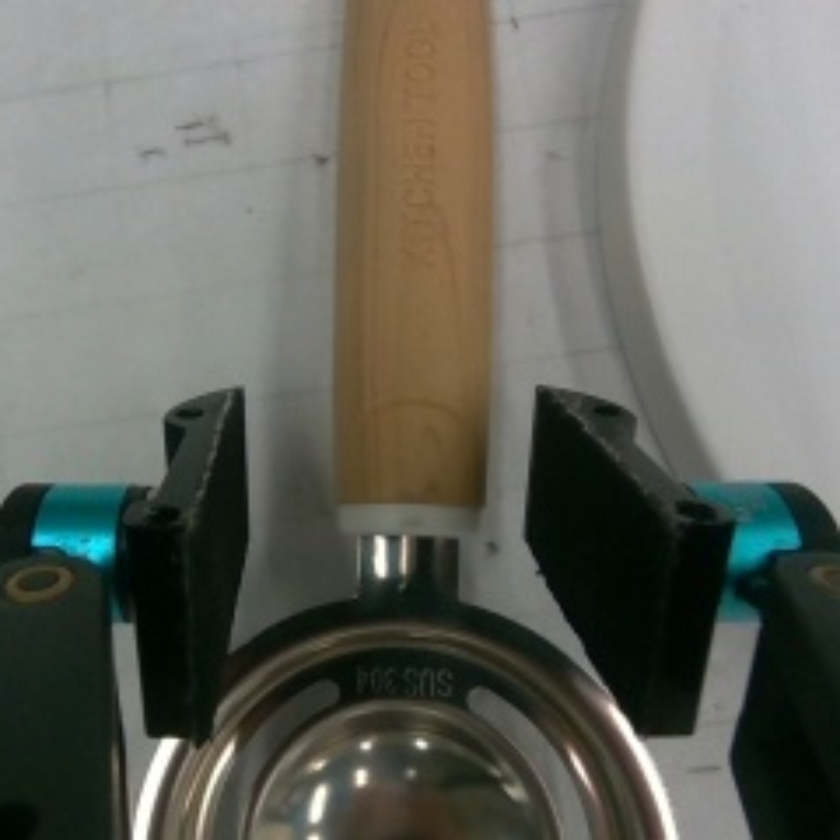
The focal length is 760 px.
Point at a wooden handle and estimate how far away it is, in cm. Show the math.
Pixel: (411, 397)
Endpoints: (337, 255), (491, 255)
Apparent span = 491 - 337 = 154 px
True span ≈ 2.1 cm
Depth = focal length × true span / apparent span = 760 × 2.1 / 154 = 10.4 cm
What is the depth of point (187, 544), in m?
0.069
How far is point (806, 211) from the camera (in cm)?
10.8
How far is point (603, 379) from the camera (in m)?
0.120
